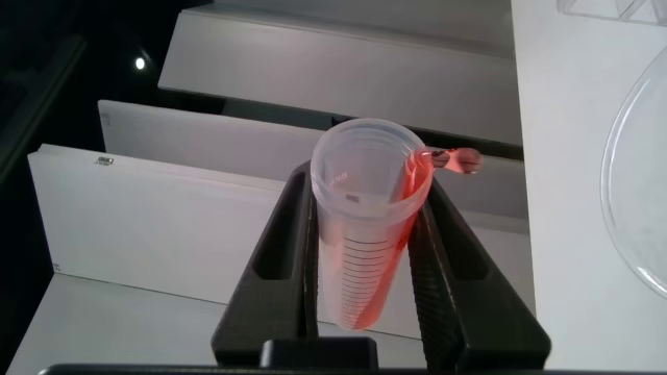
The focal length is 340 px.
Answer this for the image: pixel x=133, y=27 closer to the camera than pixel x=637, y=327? No.
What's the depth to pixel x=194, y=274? ~102.6 cm.
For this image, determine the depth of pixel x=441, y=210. ~9.8 cm.
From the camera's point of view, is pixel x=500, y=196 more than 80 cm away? Yes.
